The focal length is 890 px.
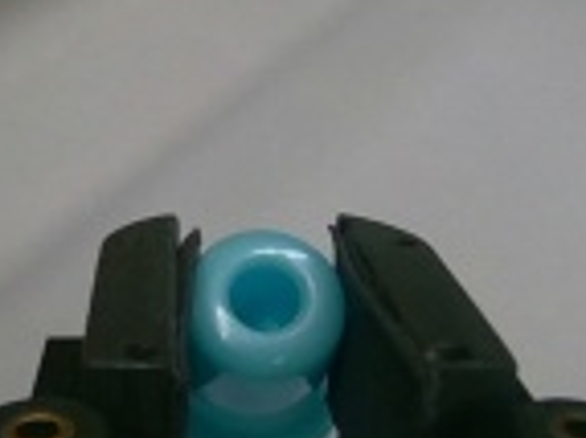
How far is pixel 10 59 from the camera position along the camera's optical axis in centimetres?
24.4

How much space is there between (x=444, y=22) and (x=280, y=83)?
64 mm

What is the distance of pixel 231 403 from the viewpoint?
9.9cm

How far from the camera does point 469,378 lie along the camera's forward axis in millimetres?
67

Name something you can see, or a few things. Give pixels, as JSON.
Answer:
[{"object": "small blue bead", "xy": [264, 313]}]

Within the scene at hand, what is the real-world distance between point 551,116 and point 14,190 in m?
0.157

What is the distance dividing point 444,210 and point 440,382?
7.16 inches

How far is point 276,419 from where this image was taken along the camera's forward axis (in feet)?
0.332

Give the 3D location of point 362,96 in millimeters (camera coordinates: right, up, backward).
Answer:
(19, 35, -264)

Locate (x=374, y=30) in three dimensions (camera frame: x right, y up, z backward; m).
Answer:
(0.024, 0.058, -0.283)

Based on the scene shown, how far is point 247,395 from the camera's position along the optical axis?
98 millimetres

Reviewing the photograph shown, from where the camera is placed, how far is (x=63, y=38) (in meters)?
0.253

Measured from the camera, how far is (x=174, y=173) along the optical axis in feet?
0.761

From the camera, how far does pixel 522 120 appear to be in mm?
272

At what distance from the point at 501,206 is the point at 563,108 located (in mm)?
48
